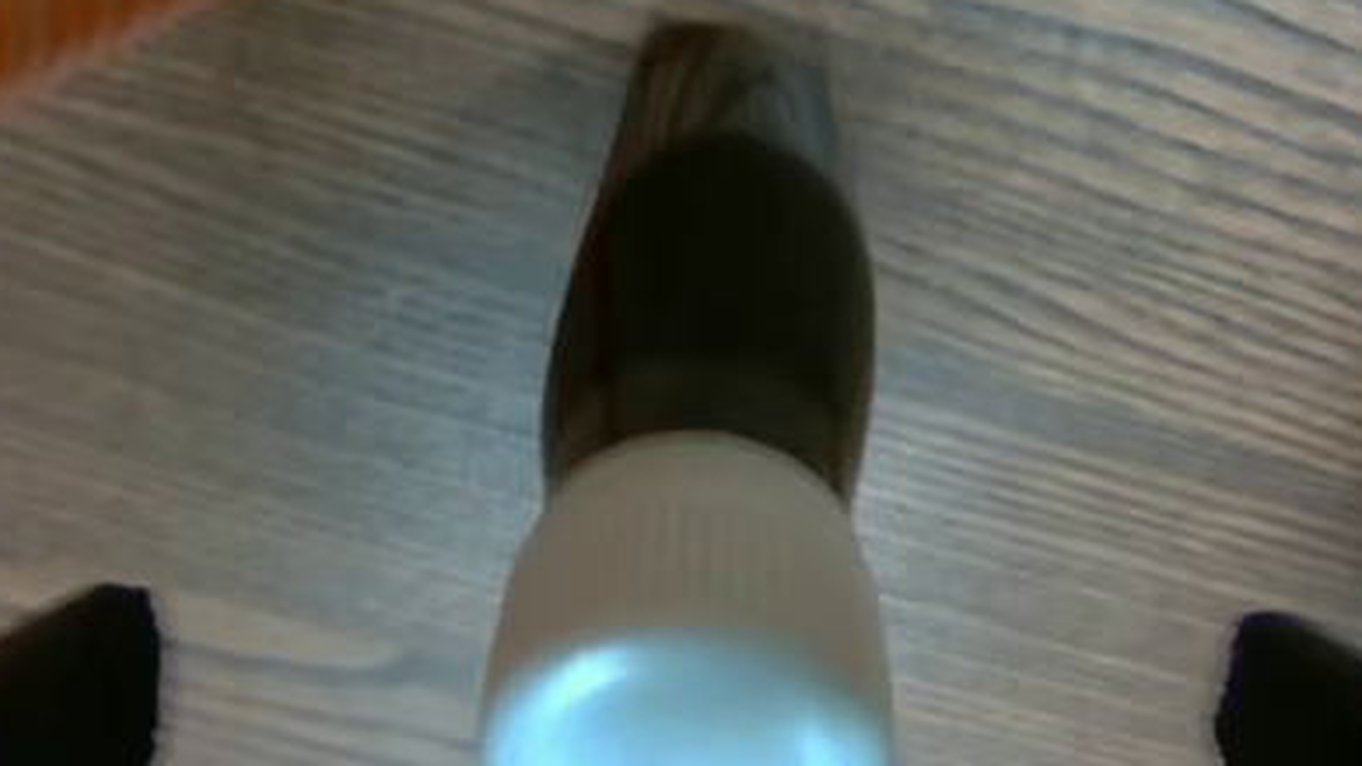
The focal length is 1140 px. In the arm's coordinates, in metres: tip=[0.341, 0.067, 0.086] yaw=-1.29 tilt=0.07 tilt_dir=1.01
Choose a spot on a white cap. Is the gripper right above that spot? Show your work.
White cap: pixel (688, 704)
Going straight down, the gripper lands at: (676, 653)
Gap right in the picture ≈ 0.002 m
Gap up in the picture ≈ 0.011 m (measured in the arm's xy plane; from this camera angle, the point appears below the landing spot)
Picture right, in the arm's axes = (cos(yaw), sin(yaw)) = (cos(-1.29), sin(-1.29)) = (0.277, -0.961)
Picture up, in the arm's axes = (-sin(yaw), cos(yaw)) = (0.961, 0.277)
Move = gap right * picture right + gap up * picture up = 0.002 * (0.277, -0.961) + 0.011 * (0.961, 0.277) = (0.011, 0.001) m
New position = tip + move = (0.341, 0.067) + (0.011, 0.001) = (0.352, 0.068) m
Distance to move = sqrt(0.011^2 + 0.001^2) = 0.011 m
Lined up (within 0.02 m)? 0.011 < 0.02, so yes
